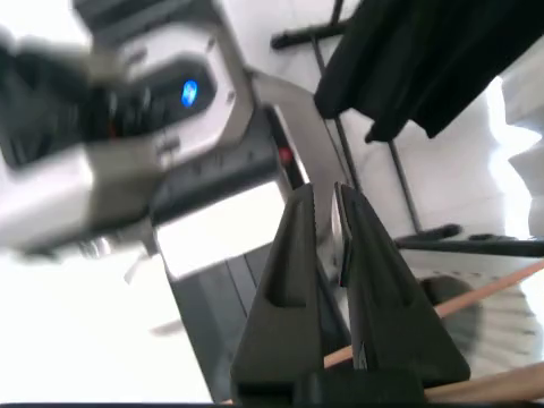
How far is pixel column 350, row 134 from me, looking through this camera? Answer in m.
Approx. 1.160 meters

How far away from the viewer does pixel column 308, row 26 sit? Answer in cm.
Approx. 116.0 centimeters

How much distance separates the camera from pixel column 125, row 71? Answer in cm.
Approx. 41.7 centimeters

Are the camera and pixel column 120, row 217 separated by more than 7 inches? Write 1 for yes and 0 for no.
1

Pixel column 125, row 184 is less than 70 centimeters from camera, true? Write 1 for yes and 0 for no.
1

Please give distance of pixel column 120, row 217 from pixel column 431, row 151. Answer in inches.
Approx. 39.5 inches

